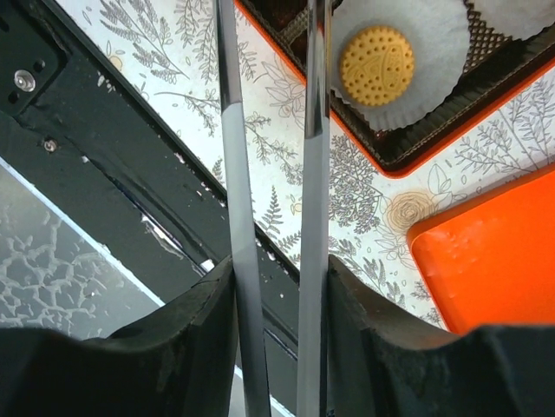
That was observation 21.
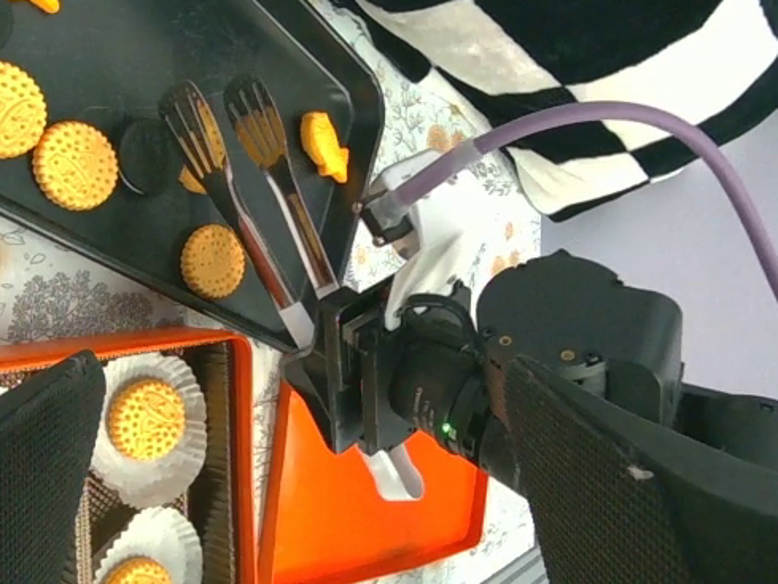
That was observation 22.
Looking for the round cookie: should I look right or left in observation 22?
left
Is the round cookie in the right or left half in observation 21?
right
